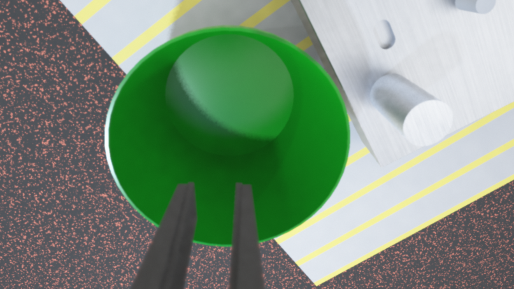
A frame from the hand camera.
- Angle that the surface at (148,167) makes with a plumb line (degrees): 10 deg
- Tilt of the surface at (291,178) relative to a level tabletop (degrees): 79 deg
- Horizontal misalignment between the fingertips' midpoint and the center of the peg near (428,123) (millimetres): 92 millimeters
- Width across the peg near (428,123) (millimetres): 22 millimeters
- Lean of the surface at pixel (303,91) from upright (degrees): 14 deg
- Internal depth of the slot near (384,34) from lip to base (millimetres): 4 millimeters
